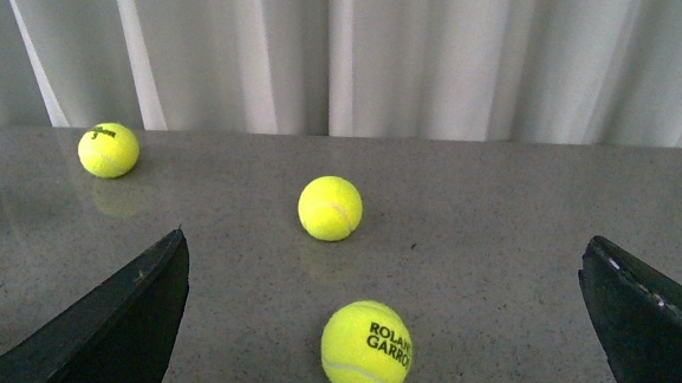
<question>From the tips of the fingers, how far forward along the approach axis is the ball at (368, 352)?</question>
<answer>5.2in</answer>
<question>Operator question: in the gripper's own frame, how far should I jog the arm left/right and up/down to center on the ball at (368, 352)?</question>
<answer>0.5in right; 8.6in down</answer>
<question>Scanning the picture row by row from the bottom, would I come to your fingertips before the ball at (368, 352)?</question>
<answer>no</answer>
